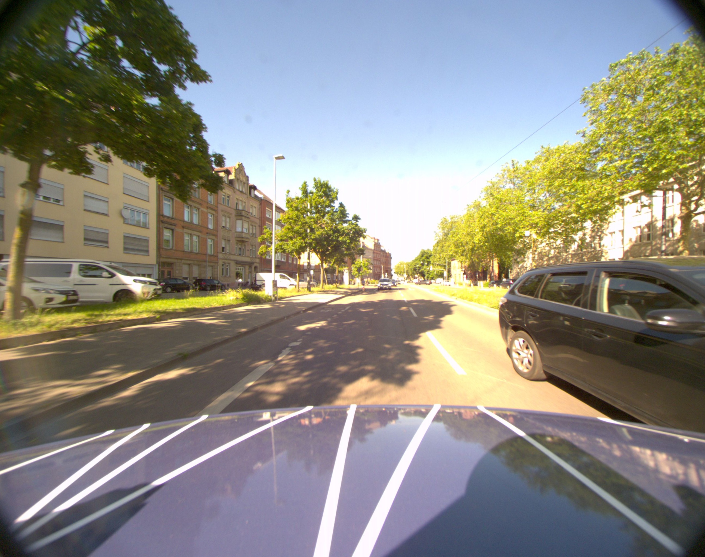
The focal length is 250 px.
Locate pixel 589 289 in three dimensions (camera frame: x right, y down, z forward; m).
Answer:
(2.70, 0.09, 2.83)

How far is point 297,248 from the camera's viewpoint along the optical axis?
59.5ft

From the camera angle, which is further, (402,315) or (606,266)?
(606,266)

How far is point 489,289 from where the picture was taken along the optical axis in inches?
1741

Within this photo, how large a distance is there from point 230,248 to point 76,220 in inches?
737

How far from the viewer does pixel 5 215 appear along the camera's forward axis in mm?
15590

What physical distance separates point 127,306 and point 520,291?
512 inches

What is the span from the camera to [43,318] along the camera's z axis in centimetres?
725

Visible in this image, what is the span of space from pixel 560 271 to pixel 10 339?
56926mm

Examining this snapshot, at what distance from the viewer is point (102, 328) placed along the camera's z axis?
6.37 metres

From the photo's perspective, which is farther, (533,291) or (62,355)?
(62,355)

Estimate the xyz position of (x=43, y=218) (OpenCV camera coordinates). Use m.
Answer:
(-21.73, -4.40, 17.33)

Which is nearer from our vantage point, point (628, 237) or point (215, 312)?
point (215, 312)

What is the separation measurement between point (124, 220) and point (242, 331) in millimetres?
24102

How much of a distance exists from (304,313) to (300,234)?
1014cm

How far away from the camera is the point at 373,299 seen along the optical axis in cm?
2175

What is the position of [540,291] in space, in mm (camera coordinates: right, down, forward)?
(2646, 142, 3504)

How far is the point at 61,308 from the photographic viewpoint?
26.3ft

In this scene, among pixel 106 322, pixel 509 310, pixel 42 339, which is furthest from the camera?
pixel 106 322

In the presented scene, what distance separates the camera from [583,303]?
3059mm

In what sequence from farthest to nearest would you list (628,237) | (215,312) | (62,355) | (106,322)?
1. (628,237)
2. (215,312)
3. (106,322)
4. (62,355)

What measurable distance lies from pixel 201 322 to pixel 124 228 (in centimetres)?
2217

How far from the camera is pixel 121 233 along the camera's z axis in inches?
884
